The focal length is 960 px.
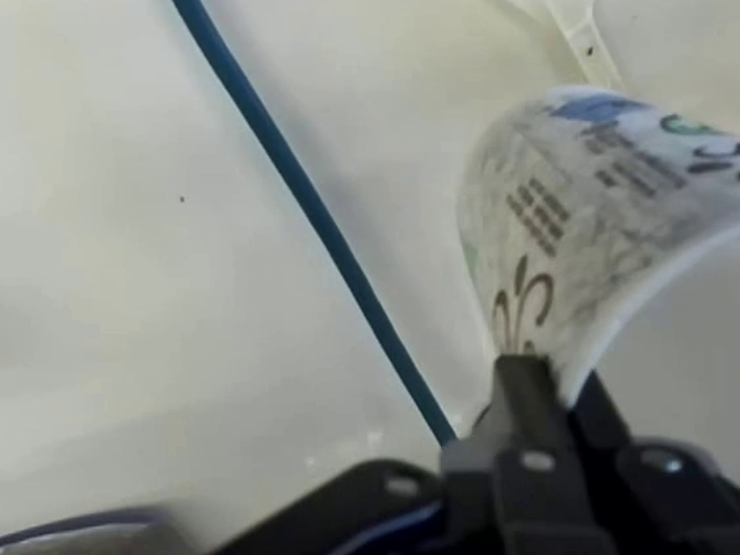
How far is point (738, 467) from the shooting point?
209 mm

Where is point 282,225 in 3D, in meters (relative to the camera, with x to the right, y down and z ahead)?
(-0.036, -0.022, 0.399)

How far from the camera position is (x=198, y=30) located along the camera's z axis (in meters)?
0.341

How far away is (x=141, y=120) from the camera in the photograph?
1.188 ft

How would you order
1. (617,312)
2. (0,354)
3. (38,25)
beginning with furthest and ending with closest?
(0,354), (38,25), (617,312)

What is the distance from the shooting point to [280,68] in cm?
35.8

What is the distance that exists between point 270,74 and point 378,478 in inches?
10.36

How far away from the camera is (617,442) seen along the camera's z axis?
5.32 inches

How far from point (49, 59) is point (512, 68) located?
0.559 feet

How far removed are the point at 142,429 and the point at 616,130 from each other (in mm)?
317

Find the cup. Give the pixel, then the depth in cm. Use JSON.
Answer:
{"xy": [566, 202], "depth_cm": 18.6}

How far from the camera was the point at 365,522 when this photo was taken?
0.110 m

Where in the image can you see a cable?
(289,162)

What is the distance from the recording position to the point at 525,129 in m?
0.230

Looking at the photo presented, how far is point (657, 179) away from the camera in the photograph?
0.560ft

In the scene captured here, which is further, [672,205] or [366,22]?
[366,22]

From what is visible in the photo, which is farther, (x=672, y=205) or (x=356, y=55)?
(x=356, y=55)

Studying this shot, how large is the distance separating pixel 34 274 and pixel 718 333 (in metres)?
0.281

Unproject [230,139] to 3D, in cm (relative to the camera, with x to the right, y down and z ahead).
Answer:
(-5.4, -5.3, 37.2)
